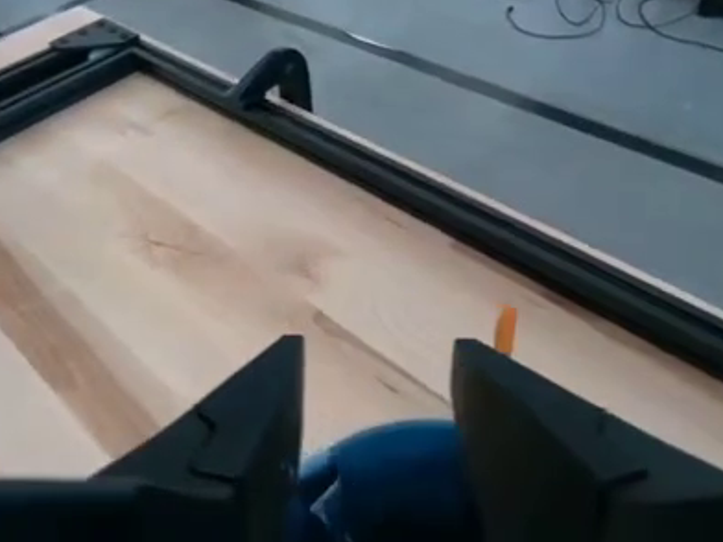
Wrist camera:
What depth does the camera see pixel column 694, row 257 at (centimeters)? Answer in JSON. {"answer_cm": 151.1}
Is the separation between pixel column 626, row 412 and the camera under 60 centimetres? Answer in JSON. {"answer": true}
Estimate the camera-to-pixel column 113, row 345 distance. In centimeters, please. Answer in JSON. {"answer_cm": 32.8}
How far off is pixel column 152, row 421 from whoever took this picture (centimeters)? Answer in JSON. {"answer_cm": 29.6}
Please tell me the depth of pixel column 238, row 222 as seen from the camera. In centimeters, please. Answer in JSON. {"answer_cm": 39.2}
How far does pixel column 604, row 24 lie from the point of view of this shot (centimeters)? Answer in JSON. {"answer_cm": 232.3}
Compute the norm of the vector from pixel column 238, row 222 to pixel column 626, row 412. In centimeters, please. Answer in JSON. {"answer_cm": 25.0}
